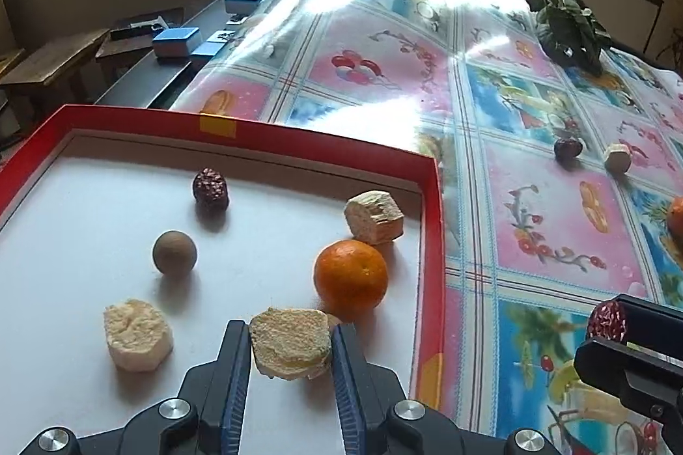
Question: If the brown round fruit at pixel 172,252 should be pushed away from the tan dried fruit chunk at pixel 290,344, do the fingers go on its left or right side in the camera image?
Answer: Right

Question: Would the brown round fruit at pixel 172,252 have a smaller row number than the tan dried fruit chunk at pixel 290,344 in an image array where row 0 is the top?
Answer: Yes

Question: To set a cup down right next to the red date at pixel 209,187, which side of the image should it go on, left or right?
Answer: Left

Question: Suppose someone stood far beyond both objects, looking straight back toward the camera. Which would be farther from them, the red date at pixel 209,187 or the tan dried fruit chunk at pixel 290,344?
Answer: The tan dried fruit chunk

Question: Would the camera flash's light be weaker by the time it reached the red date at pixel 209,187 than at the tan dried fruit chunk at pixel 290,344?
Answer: Yes

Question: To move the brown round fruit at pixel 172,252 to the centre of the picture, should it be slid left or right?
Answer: Right

